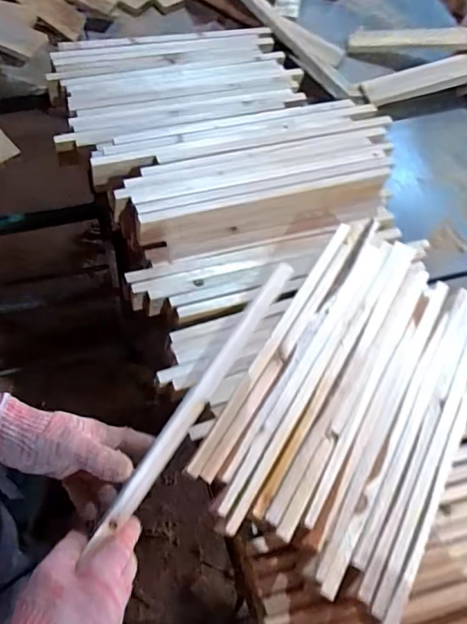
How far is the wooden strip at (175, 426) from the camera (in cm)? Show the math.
Edge pixels: (289, 264), (94, 550)
True size ≈ 37.8 cm
Size in the image = sqrt((289 - 94)^2 + (550 - 264)^2) = 346 px
Focal length ≈ 480 px
Distance = focal length * true size / size in the image = 480 * 37.8 / 346 = 52.4 cm
